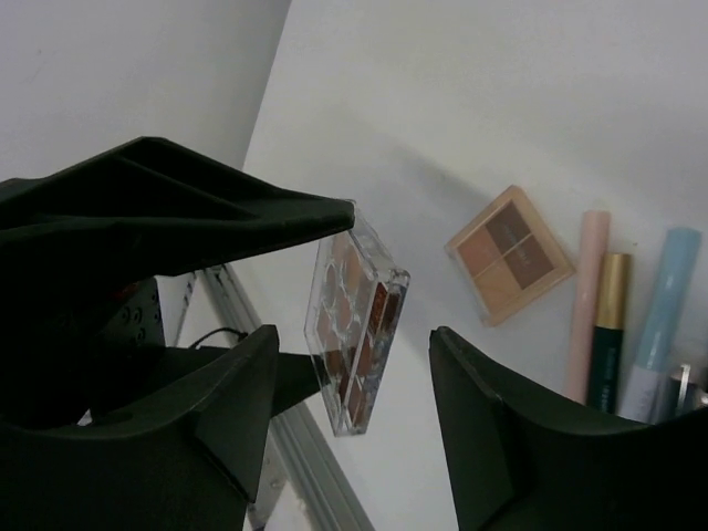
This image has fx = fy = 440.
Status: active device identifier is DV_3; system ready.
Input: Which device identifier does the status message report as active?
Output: DV_3
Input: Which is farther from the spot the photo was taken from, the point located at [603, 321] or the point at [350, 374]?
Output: The point located at [603, 321].
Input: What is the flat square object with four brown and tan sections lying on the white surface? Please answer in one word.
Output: Palette
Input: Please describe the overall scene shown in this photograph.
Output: Black gripper fingers extend over a white surface, with a clear-cased item holding brown-toned pans held at one of them. Several cosmetic items rest on the surface to the right, and a metal rail is visible beneath the gripper.
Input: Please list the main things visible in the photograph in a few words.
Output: Black gripper, two palettes, cosmetic tubes, metal rail
